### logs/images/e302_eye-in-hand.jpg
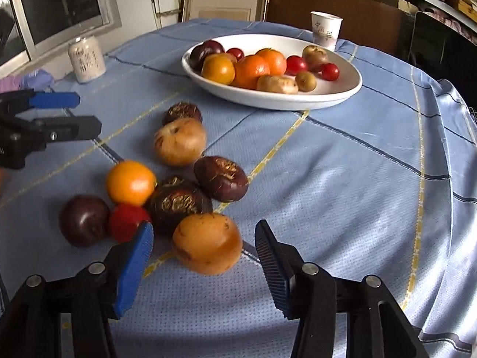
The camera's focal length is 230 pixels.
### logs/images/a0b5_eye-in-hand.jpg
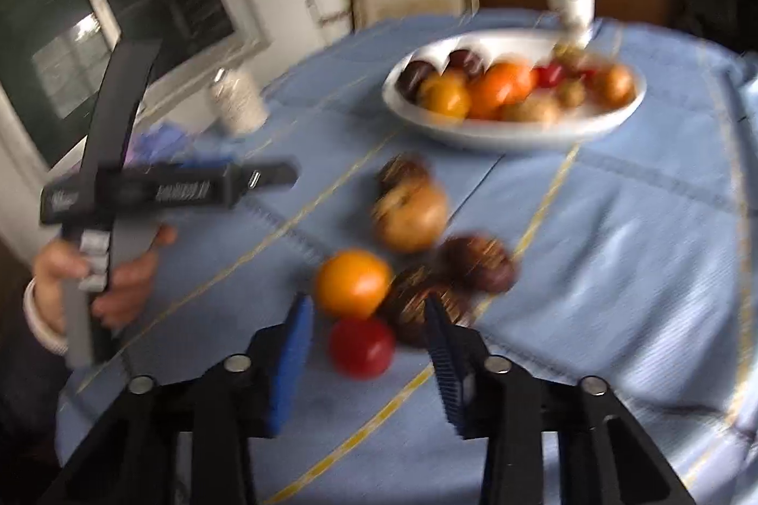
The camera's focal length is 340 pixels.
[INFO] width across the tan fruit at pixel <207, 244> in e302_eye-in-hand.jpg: 4 cm
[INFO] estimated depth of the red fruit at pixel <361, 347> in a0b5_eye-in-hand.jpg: 14 cm
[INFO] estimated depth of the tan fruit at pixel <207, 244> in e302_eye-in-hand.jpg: 12 cm
